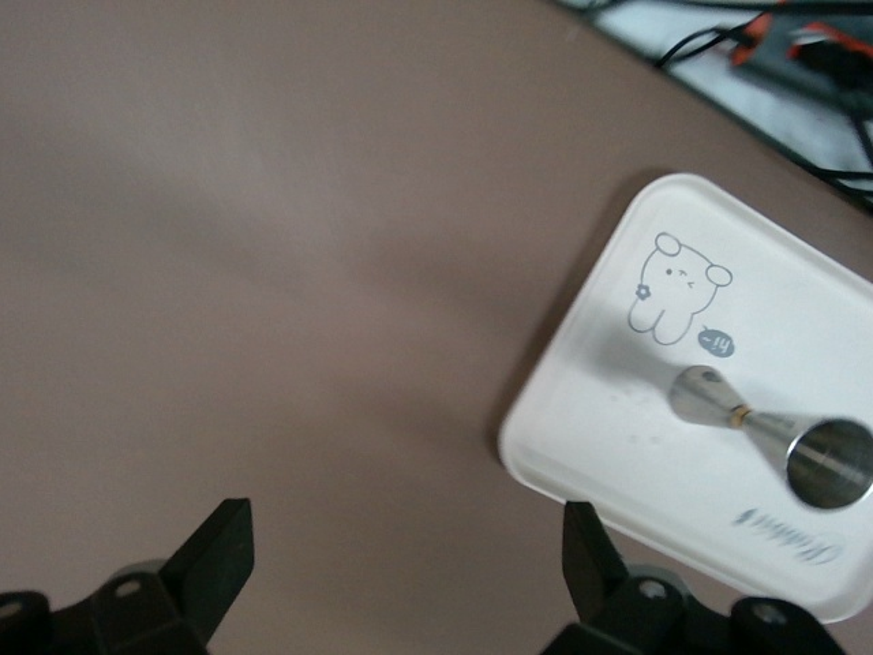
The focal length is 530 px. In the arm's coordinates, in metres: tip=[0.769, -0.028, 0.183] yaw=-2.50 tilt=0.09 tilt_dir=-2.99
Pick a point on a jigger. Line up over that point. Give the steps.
Jigger: pixel (823, 453)
Going straight down, the gripper lands at: (403, 394)
Offset right in the image ~ 0.203 m
Offset up in the image ~ -0.013 m
Image right, in the arm's axes = (cos(yaw), sin(yaw)) = (cos(-2.50), sin(-2.50)) = (-0.801, -0.598)
Image up, in the arm's axes = (-sin(yaw), cos(yaw)) = (0.598, -0.801)
Move = offset right * image right + offset up * image up = 0.203 * (-0.801, -0.598) + (-0.013) * (0.598, -0.801) = (-0.170, -0.111) m
New position = tip + move = (0.769, -0.028) + (-0.170, -0.111) = (0.599, -0.139) m
Length of the move = sqrt((-0.170)**2 + (-0.111)**2) = 0.203 m
Lined up to begin with (within 0.02 m)? 0.203 >= 0.02, so no
